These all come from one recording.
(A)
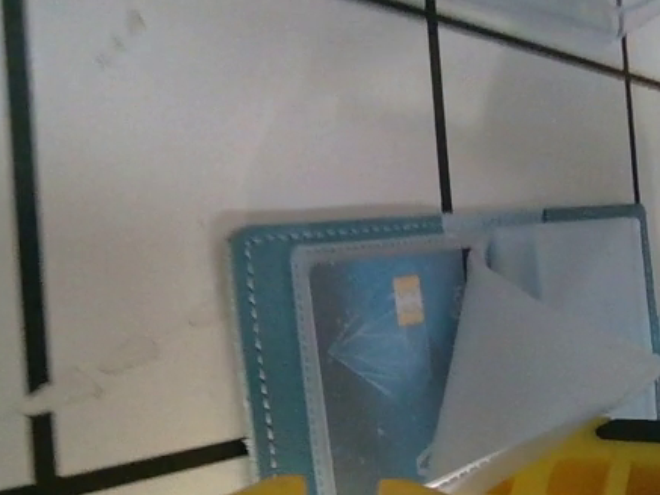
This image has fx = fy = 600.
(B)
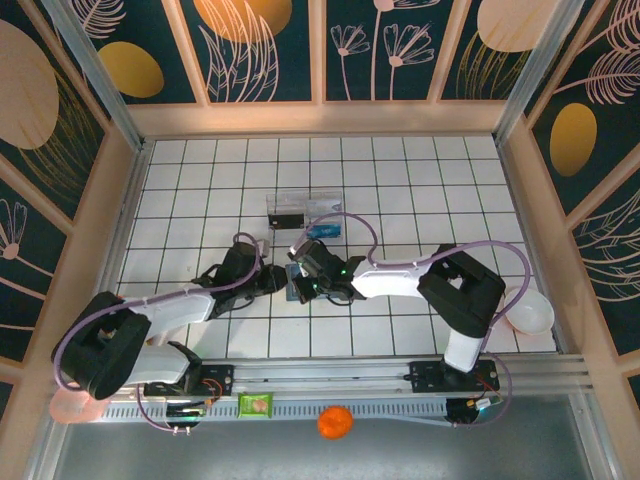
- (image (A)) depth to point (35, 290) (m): 0.097
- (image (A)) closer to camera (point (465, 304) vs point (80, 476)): point (80, 476)
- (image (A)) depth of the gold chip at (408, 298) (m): 0.135
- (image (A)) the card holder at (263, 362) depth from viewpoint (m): 0.116
